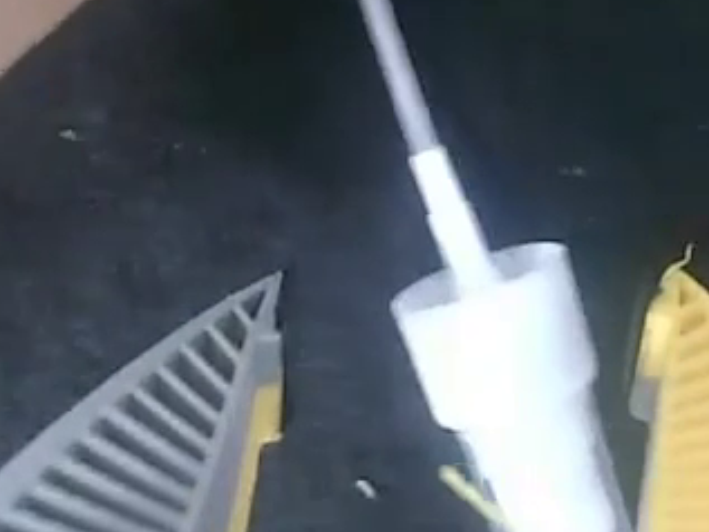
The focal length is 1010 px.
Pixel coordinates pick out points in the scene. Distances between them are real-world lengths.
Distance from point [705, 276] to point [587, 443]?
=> 1.4 in
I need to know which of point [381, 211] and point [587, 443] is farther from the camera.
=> point [381, 211]
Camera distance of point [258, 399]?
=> 4.5 in
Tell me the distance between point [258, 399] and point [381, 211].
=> 1.5 in
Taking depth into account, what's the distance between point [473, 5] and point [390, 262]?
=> 1.5 in
